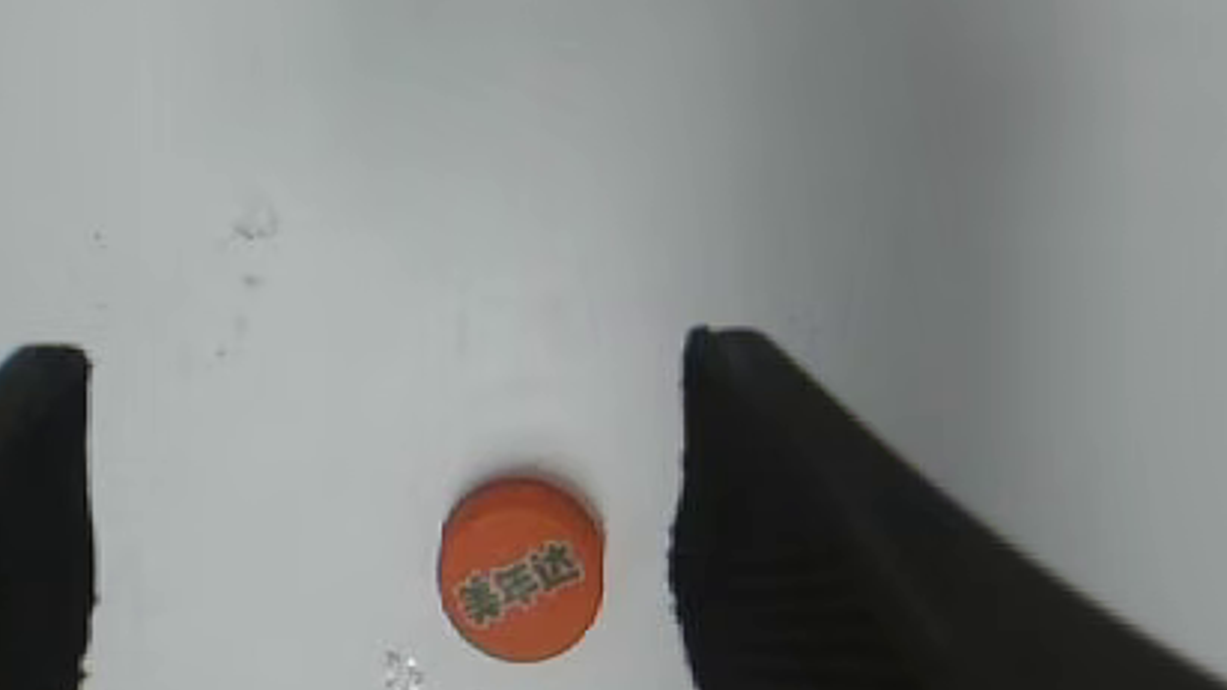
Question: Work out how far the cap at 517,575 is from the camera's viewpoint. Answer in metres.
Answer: Roughly 0.254 metres

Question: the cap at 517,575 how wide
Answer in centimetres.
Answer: Roughly 2.9 centimetres

